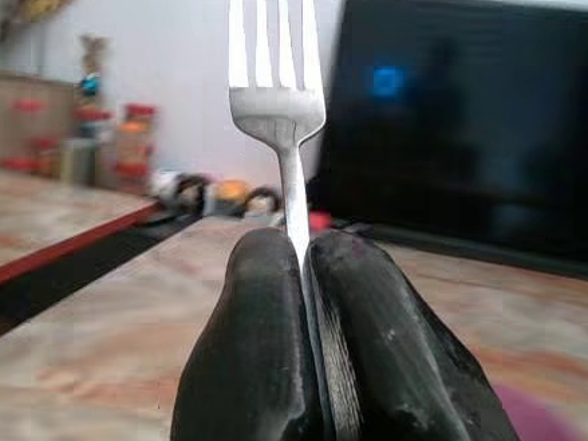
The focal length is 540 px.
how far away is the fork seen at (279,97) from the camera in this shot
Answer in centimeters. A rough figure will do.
Roughly 13 centimeters.
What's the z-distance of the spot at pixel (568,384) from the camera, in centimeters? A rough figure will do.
Roughly 51 centimeters.
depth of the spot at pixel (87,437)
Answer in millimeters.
Roughly 327 millimeters.
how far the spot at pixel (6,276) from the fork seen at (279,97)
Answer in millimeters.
Roughly 553 millimeters.
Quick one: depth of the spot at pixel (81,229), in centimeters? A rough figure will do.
Roughly 77 centimeters.
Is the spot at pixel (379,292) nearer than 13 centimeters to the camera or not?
Yes.
